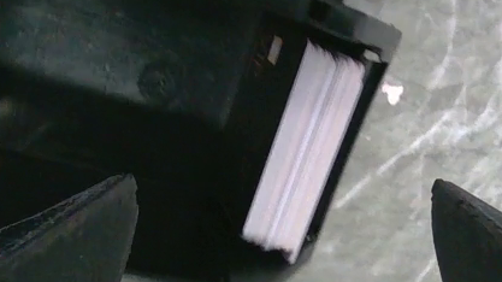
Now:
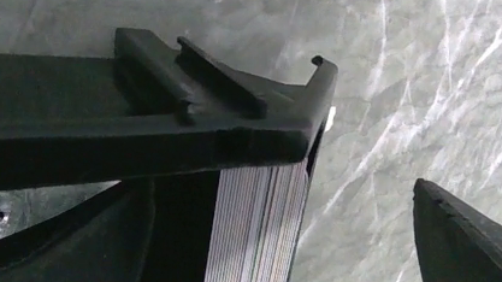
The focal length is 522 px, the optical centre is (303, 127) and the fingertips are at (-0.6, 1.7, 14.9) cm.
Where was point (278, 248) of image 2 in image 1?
[333, 125]
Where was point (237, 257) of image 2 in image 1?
[307, 112]
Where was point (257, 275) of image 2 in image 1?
[316, 136]
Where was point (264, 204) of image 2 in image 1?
[329, 87]
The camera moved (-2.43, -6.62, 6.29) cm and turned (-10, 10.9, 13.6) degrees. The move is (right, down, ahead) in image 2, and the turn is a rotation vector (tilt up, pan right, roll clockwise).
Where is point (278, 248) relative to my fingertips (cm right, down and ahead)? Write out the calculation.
In image 1: (333, 125)
Lens distortion: small
With the camera's turn undone = (333, 125) rotated by (10, -10.9, -13.6) degrees = (221, 38)
Parallax in y = 38 - 248 = -210 px
Pixels from centre = 38 - 127 = -89 px
Depth = (focal length * move down - pixels from centre * move ahead) / parallax = (522 * (-6.62) - (-89) * 6.29) / (-210) = (-3455.64 - (-559.81)) / (-210) = -2895.83 / (-210) = 13.8 cm
Right of the camera = (x - centre x) * depth / focal length = (278 - 303) * 13.8 / 522 = -0.7 cm
Down from the camera = (y - centre y) * depth / focal length = (248 - 127) * 13.8 / 522 = 3.2 cm
From the fingertips = (right, down, depth) - fingertips = (-0.7, 3.2, 13.8) - (-0.6, 1.7, 14.9) = (-0.1, 1.5, -1.1) cm
Between the fingers? yes
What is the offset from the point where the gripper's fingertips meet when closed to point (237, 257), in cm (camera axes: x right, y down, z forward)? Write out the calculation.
In image 1: (307, 112)
Lens distortion: small
With the camera's turn undone = (307, 112) rotated by (10, -10.9, -13.6) degrees = (191, 30)
Parallax in y = 30 - 257 = -227 px
Pixels from centre = 30 - 127 = -97 px
Depth = (focal length * move down - pixels from centre * move ahead) / parallax = (522 * (-6.62) - (-97) * 6.29) / (-227) = (-3455.64 - (-610.13)) / (-227) = -2845.51 / (-227) = 12.5 cm
Right of the camera = (x - centre x) * depth / focal length = (237 - 303) * 12.5 / 522 = -1.6 cm
Down from the camera = (y - centre y) * depth / focal length = (257 - 127) * 12.5 / 522 = 3.1 cm
From the fingertips = (right, down, depth) - fingertips = (-1.6, 3.1, 12.5) - (-0.6, 1.7, 14.9) = (-1.0, 1.4, -2.4) cm
Between the fingers? maybe
